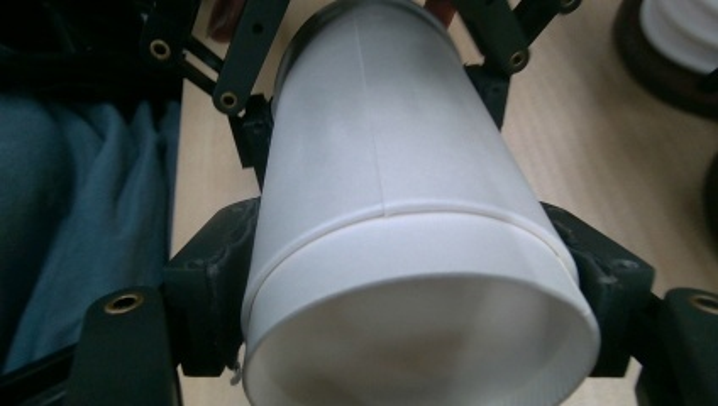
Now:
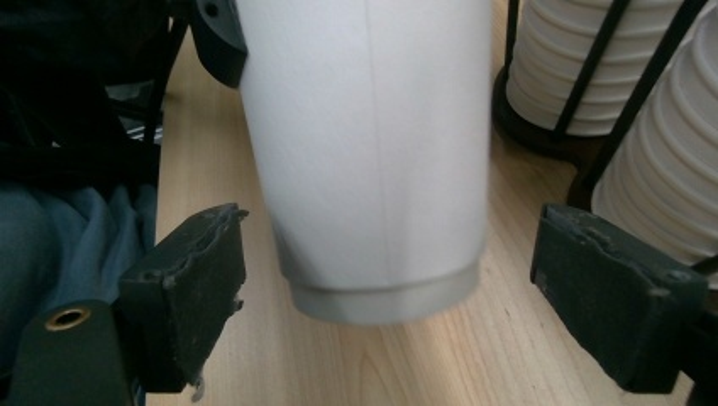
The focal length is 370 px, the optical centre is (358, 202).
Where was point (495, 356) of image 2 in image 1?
hidden
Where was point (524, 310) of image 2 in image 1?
hidden
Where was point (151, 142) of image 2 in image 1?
hidden
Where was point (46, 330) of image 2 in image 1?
on the gripper
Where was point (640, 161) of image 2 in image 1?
out of view
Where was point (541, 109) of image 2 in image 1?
[700, 40]
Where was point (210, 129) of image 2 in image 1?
hidden
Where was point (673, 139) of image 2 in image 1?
out of view
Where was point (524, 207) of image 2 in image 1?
[640, 178]
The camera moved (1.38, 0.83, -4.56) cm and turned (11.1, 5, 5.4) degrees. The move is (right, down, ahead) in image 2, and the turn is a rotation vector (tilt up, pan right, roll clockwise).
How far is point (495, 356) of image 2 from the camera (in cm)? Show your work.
Match in image 1: hidden, so can't triangulate
Depth by eye ≈ 18.7 cm
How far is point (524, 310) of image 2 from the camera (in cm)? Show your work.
Match in image 1: hidden, so can't triangulate
Depth by eye ≈ 19.6 cm
